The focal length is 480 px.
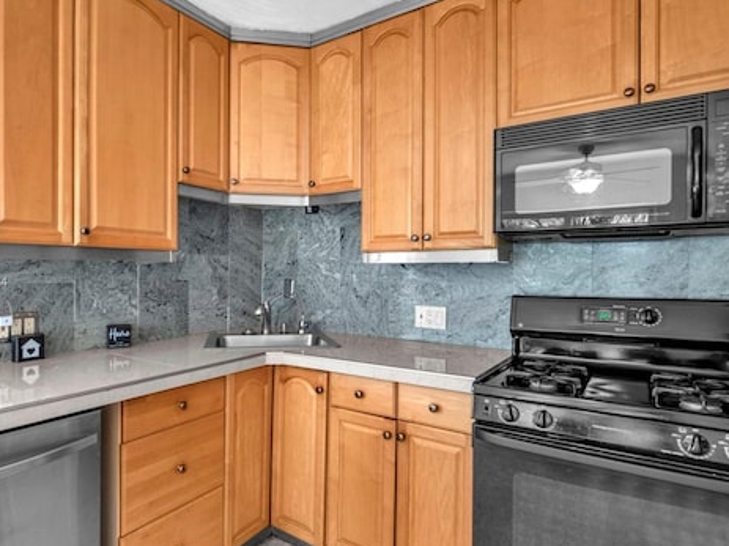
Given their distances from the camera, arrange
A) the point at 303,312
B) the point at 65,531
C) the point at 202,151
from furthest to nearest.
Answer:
the point at 303,312 > the point at 202,151 > the point at 65,531

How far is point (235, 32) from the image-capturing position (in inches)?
93.4

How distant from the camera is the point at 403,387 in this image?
1854 mm

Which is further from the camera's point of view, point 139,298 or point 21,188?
point 139,298

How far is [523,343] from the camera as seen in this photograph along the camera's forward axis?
2.09 m

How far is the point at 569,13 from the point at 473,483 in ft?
5.58

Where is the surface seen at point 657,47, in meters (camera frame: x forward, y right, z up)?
(1.73, 0.96, 0.74)

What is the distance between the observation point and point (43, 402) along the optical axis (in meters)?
1.25

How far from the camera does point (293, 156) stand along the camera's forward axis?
2.45 m

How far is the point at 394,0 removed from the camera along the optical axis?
2.20 m

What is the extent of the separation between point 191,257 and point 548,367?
1781 mm

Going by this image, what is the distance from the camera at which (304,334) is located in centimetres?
261

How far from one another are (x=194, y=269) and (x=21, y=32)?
1.31 meters

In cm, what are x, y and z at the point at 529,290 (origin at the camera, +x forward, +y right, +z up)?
(222, 72, -8)

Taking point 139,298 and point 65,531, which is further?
point 139,298

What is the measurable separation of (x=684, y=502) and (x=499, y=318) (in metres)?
1.04

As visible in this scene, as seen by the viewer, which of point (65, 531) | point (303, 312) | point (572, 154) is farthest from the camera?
point (303, 312)

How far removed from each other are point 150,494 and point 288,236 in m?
1.65

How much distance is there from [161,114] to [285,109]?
0.66 meters

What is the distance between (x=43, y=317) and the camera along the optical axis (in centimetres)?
182

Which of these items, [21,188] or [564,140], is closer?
[21,188]

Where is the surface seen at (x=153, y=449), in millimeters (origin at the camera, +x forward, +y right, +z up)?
(1605, -744, -621)

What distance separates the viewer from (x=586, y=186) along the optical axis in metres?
1.79
